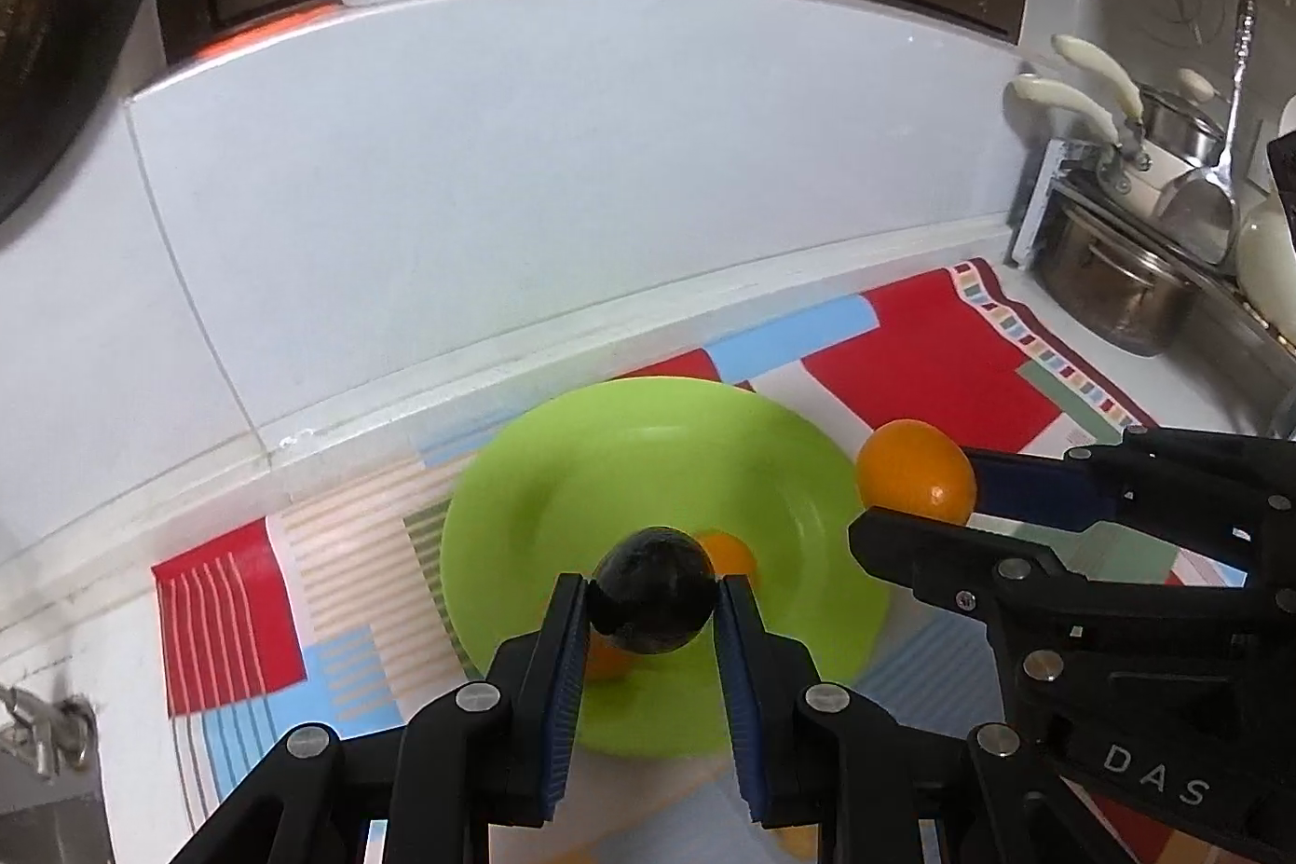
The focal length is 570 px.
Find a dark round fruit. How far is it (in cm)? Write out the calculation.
Location: (649, 601)
Opposite edges: (618, 646), (688, 537)
Span in the image = √((688 − 618)² + (646 − 537)²) = 130 px
Real span ≈ 2.6 cm
Depth = focal length × real span / span in the image = 570 × 2.6 / 130 = 11.4 cm
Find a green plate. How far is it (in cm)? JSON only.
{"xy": [613, 458], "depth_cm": 31.3}
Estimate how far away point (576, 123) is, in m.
0.24
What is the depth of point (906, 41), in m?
0.30
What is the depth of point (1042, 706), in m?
0.07
